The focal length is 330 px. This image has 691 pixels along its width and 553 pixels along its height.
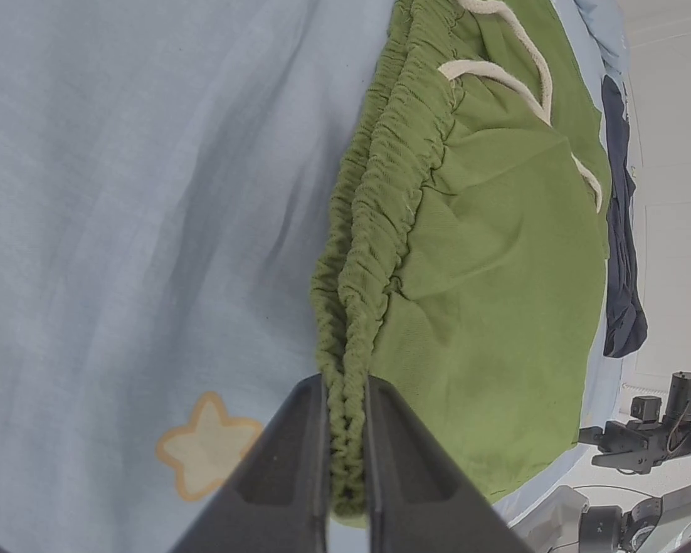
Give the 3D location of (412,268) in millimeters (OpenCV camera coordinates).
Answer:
(24, -3, 116)

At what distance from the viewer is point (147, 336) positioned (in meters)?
0.082

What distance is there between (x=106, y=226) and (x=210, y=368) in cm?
5.1

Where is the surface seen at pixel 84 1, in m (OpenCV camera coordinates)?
(-0.075, -0.073, 0.054)

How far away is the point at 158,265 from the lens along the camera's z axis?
3.22 inches

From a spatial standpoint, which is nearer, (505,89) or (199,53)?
(199,53)

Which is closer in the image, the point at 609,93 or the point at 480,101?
the point at 480,101

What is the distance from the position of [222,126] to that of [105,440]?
9.8 centimetres

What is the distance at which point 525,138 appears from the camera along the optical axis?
0.446 feet

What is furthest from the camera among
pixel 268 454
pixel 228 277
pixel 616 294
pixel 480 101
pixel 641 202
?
pixel 641 202

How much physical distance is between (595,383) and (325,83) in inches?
25.81

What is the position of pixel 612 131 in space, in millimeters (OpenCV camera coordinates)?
(555, -269, 505)

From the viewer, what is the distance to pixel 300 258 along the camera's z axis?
4.39 inches

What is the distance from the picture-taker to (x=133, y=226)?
0.076 meters

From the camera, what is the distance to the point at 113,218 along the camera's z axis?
73mm

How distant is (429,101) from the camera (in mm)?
113

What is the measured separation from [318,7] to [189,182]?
0.087 metres

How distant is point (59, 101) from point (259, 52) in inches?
2.50

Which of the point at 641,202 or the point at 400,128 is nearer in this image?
the point at 400,128

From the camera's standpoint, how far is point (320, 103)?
0.108 meters

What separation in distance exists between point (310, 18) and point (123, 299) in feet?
0.381

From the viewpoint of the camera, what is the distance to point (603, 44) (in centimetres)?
52.8

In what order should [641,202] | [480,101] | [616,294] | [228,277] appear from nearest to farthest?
[228,277] < [480,101] < [616,294] < [641,202]
